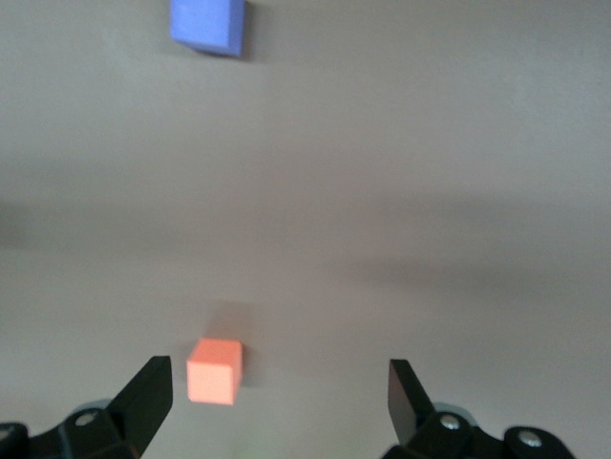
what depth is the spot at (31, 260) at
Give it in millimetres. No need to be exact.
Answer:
Roughly 519 mm
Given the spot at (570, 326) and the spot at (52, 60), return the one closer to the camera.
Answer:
The spot at (52, 60)
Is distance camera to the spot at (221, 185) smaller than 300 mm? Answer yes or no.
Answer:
No
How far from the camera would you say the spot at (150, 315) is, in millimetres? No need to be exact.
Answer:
Roughly 538 mm
